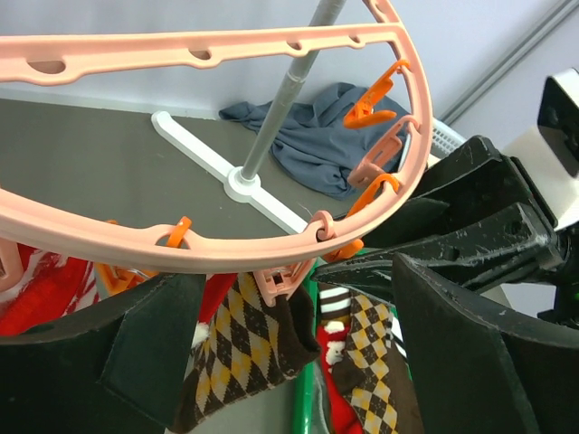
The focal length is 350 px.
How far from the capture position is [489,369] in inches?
2.79

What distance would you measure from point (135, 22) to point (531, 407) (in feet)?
1.983

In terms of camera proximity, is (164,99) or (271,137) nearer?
(271,137)

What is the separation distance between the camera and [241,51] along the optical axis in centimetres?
16.8

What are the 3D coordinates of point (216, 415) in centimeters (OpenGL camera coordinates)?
(-9.5, -24.2, -42.8)

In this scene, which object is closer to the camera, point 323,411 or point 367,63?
point 323,411

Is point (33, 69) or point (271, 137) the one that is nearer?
point (33, 69)

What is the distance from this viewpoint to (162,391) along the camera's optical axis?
10.4 centimetres

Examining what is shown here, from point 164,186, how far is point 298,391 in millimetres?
358

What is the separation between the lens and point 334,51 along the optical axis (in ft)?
2.136

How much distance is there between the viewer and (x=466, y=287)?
0.685 ft

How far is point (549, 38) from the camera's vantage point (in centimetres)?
71.7

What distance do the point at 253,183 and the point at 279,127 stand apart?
0.467 feet

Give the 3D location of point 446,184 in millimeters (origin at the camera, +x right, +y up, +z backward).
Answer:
(90, 19, -208)

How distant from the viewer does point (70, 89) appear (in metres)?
0.562

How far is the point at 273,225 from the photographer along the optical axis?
60.4 cm

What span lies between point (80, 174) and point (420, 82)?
47.8 cm

